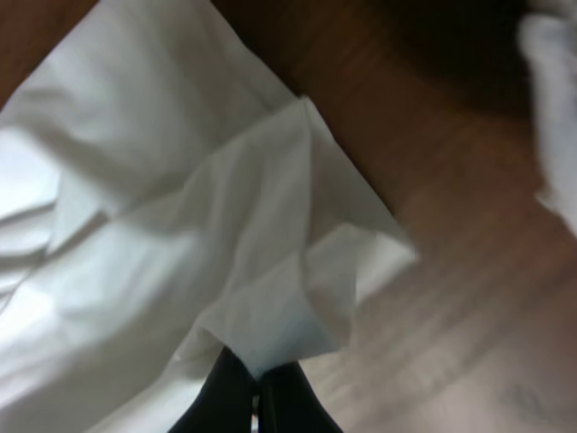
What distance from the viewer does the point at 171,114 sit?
5.74 inches

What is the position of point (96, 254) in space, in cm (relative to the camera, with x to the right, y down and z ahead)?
(-7.9, 1.6, 15.3)

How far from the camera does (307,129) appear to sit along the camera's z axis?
14.4 centimetres

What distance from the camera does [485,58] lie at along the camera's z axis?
0.453ft

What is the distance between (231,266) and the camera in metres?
0.15

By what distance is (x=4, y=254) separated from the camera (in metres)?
0.16

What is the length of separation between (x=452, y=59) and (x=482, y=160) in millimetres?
37

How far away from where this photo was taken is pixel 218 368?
0.07m

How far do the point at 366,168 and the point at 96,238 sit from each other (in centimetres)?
11.0

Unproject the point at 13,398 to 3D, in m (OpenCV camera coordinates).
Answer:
(-0.129, 0.086, 0.172)

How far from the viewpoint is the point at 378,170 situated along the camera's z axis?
0.482 ft

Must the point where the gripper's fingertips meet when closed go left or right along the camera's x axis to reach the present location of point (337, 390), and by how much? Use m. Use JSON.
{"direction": "right", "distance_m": 0.028}

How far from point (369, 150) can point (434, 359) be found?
0.281 ft

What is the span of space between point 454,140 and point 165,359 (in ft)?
0.47

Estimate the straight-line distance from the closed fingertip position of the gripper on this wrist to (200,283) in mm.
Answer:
66

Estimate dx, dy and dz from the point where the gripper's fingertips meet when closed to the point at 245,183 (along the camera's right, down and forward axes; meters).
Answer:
(-0.009, -0.047, 0.053)

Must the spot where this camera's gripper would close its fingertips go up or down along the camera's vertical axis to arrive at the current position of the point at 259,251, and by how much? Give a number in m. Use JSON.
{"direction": "up", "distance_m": 0.021}

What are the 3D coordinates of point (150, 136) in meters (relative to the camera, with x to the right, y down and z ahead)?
(-0.054, -0.031, 0.147)

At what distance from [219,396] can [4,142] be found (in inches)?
5.72

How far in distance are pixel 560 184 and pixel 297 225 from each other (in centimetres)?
9.2

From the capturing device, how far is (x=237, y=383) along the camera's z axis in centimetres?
6.6

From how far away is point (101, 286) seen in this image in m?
0.16

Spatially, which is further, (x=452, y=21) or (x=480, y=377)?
(x=480, y=377)

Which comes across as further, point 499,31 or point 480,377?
point 480,377
